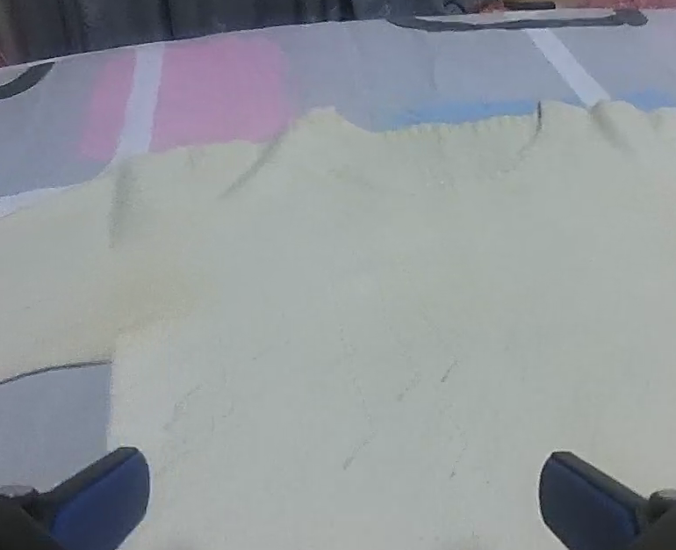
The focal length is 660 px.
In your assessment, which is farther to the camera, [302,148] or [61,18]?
[61,18]

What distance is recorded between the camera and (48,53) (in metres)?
1.282

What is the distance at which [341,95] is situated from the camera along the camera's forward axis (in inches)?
17.67

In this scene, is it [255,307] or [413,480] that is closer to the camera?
[413,480]

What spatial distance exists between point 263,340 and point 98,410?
0.267 ft

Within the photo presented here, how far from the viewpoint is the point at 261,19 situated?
1.328 metres

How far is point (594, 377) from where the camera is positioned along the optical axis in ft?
0.865

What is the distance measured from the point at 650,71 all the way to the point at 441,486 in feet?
1.277

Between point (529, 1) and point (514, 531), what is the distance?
1.361 meters

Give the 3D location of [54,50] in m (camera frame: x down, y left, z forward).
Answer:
(-0.496, 0.619, 1.278)

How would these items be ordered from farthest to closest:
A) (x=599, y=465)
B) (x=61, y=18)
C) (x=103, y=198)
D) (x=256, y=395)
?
(x=61, y=18) → (x=103, y=198) → (x=256, y=395) → (x=599, y=465)

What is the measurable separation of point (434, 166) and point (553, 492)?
273 millimetres

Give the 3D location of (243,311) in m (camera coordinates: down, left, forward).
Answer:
(0.017, 0.044, 0.305)

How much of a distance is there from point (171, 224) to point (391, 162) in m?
0.132

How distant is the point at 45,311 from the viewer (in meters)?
0.316

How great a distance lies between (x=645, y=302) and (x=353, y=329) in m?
0.142

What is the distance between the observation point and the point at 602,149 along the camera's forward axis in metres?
0.379

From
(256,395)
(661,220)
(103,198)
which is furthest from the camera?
(103,198)

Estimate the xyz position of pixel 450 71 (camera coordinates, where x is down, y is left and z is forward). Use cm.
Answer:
(-15.2, -8.4, 46.7)

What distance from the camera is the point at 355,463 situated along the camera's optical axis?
0.802 feet

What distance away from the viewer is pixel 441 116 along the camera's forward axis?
0.420 m

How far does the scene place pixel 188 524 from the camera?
9.02 inches

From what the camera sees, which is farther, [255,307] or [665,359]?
[255,307]
